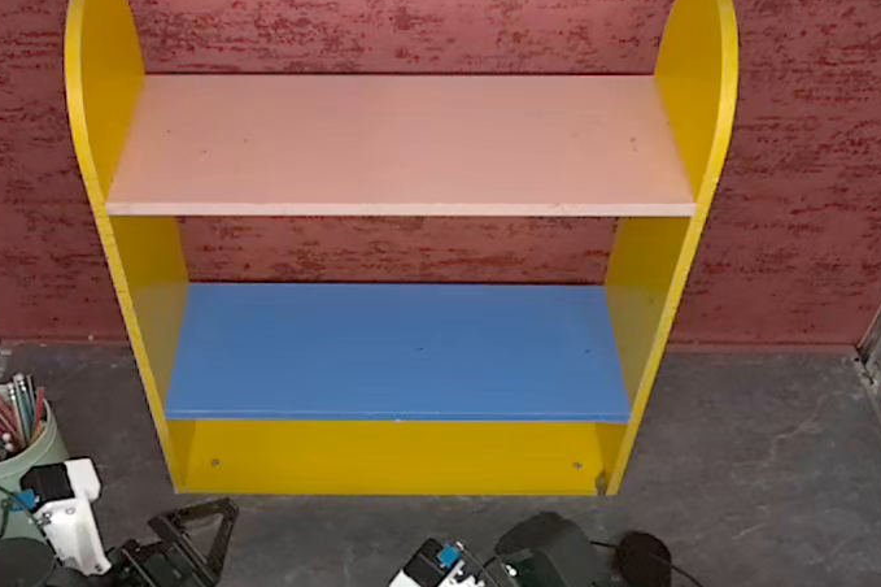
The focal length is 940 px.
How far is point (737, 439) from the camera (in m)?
1.145
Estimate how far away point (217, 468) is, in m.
1.093
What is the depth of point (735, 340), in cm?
126.2
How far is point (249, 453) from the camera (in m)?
1.106
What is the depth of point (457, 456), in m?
1.105
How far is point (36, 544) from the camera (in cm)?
60.1
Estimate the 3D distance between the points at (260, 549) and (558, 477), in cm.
35.1
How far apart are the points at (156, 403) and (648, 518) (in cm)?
56.2
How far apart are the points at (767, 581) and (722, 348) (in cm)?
35.6
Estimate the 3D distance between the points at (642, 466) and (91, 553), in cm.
68.4
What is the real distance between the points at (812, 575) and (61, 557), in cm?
78.8
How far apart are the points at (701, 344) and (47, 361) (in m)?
0.867
